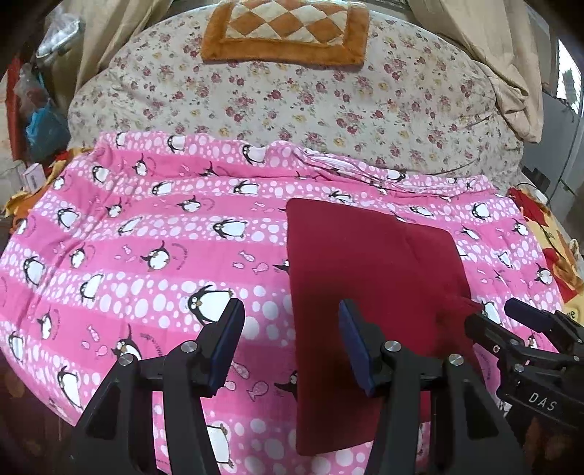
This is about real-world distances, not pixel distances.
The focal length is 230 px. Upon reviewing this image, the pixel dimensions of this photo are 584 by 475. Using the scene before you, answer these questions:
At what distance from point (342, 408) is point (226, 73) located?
631 mm

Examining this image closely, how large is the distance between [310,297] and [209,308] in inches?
4.50

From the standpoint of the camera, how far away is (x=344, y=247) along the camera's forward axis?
0.213m

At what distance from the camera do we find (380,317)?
0.149m

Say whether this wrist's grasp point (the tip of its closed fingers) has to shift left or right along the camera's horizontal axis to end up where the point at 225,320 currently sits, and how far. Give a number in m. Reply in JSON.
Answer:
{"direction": "left", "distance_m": 0.031}

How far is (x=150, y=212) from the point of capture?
1.150 feet

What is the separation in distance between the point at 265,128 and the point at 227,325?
0.465 meters

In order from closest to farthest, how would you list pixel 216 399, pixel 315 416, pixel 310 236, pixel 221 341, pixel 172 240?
1. pixel 221 341
2. pixel 315 416
3. pixel 216 399
4. pixel 310 236
5. pixel 172 240

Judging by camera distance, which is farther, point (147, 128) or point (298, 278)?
point (147, 128)

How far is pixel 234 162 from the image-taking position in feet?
1.449

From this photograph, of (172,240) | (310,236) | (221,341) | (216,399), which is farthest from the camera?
(172,240)

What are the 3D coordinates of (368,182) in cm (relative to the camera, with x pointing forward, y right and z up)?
(46.5, 17.0, 14.0)

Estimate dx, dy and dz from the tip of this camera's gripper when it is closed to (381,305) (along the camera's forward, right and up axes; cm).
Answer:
(2.4, 6.7, -1.0)

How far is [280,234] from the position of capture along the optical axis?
32.8 centimetres

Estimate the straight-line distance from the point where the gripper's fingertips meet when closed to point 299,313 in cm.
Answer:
5.5

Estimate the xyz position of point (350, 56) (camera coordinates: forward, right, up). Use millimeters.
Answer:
(378, 137, 443)

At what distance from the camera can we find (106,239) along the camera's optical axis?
0.294 m

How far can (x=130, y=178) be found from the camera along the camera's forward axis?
413 mm

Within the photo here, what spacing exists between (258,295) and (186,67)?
583 millimetres

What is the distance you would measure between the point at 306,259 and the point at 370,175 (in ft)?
1.097

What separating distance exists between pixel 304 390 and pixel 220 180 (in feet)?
1.399

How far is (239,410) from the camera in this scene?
0.158 meters

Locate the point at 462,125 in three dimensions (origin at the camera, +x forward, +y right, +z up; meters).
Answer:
(0.461, 0.514, 0.361)

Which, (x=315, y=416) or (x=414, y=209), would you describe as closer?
(x=315, y=416)

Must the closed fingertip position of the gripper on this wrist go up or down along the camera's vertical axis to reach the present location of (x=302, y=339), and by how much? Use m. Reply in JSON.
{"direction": "down", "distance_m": 0.040}

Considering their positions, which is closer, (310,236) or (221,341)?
(221,341)

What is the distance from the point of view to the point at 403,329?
0.142 m
